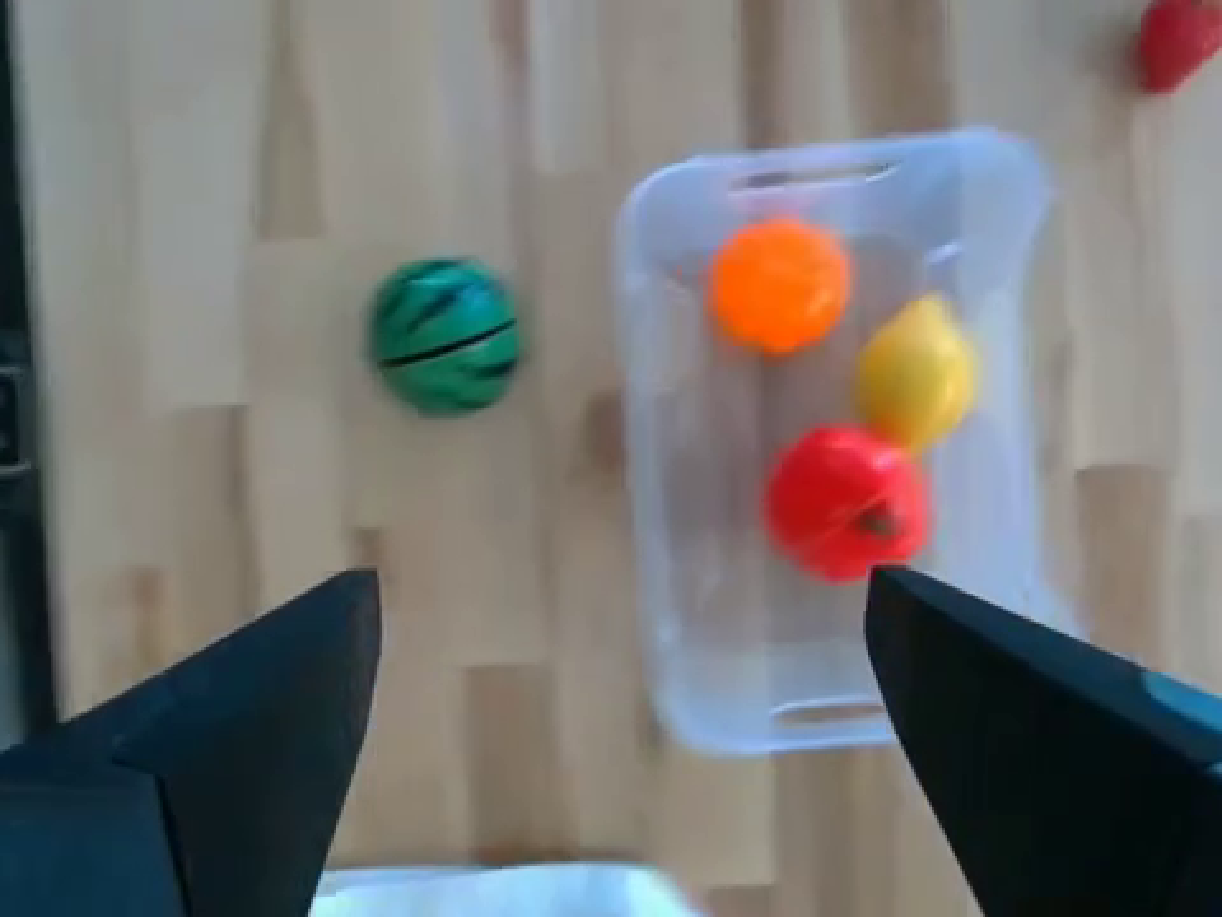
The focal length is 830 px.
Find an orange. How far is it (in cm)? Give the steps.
Location: (780, 276)
Edges: (717, 262), (844, 308)
Apparent size = √((844 − 717)² + (308 − 262)²) = 135 px
Actual size ≈ 5.2 cm
Depth = focal length × actual size / apparent size = 830 × 5.2 / 135 = 32.0 cm
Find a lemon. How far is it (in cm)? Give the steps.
Location: (915, 365)
Edges: (865, 423), (963, 337)
Apparent size = √((963 − 865)² + (423 − 337)²) = 130 px
Actual size ≈ 4.6 cm
Depth = focal length × actual size / apparent size = 830 × 4.6 / 130 = 29.4 cm
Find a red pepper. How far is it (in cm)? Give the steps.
Location: (849, 492)
Edges: (767, 503), (927, 503)
Apparent size = 927 − 767 = 160 px
Actual size ≈ 6.0 cm
Depth = focal length × actual size / apparent size = 830 × 6.0 / 160 = 31.1 cm
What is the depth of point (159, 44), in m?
0.353
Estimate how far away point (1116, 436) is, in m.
0.342
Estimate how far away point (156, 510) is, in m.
0.364
